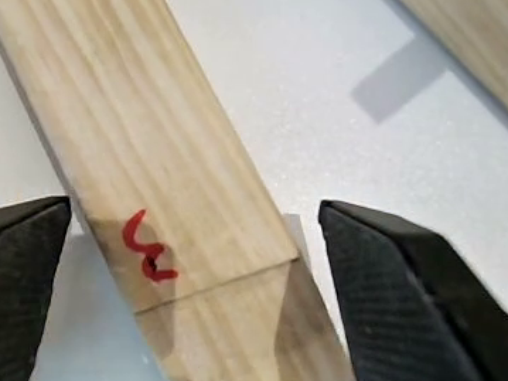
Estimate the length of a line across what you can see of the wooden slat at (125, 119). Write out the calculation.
Physical size: about 3.8 cm
Edges: (56, 156), (204, 78)
Size in pixels = sqrt((204 - 56)^2 + (156 - 78)^2) = 167 px
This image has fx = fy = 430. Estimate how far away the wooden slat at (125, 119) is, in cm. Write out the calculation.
Depth = focal length * physical size / size in pixels = 430 * 3.8 / 167 = 9.8 cm
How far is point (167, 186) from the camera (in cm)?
9.4
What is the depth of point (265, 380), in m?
0.087
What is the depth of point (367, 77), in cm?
11.2
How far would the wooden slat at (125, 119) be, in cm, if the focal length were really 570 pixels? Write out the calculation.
Depth = focal length * physical size / size in pixels = 570 * 3.8 / 167 = 13.0 cm
